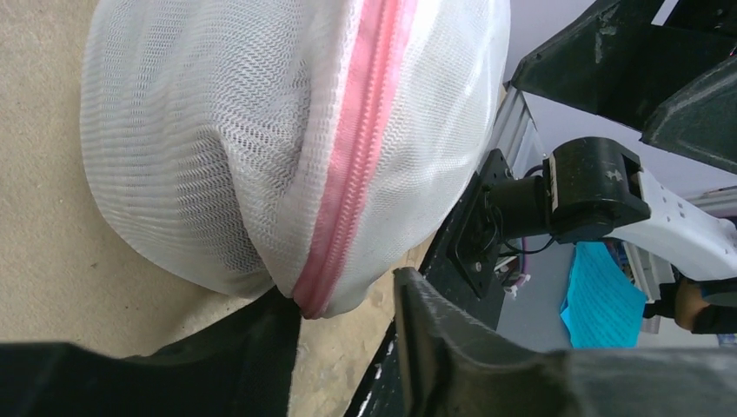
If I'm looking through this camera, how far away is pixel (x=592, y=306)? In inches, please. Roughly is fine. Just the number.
26
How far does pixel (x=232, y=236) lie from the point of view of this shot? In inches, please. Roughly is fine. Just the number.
4
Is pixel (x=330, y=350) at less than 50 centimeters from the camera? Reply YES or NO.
YES
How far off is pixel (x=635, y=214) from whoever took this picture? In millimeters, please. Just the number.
316
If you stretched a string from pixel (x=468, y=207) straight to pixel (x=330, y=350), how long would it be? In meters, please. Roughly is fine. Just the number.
0.22
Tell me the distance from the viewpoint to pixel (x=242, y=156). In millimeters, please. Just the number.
89
